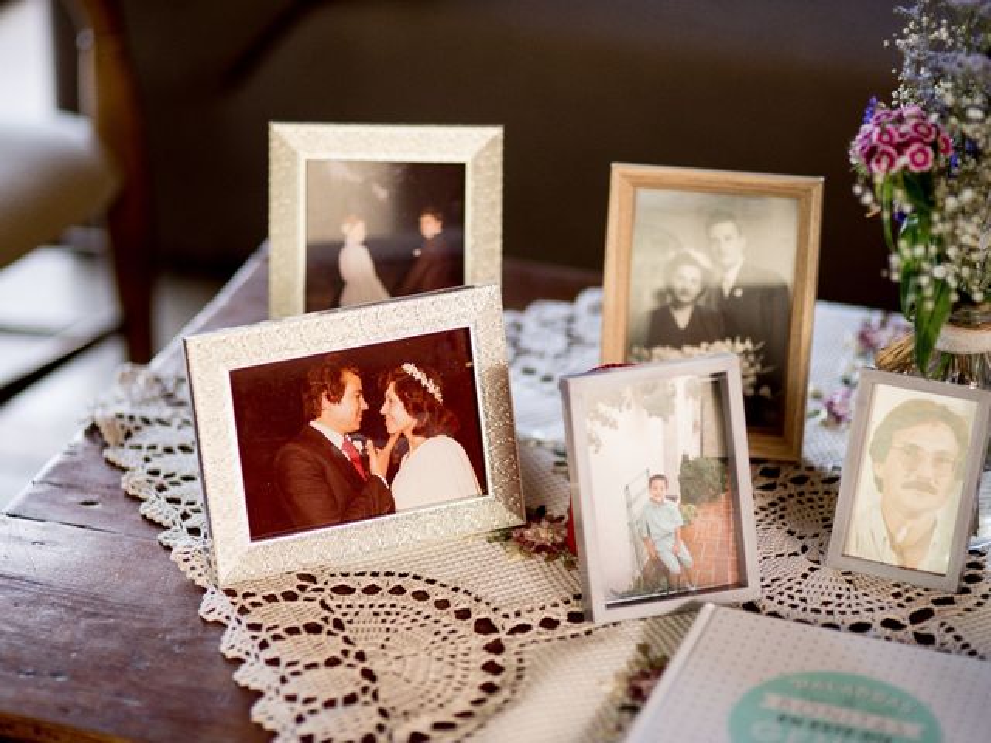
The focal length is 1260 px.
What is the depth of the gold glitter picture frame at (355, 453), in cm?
100.6
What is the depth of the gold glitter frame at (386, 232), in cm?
125.2
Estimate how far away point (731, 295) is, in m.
1.160
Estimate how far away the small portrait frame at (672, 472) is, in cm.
95.6
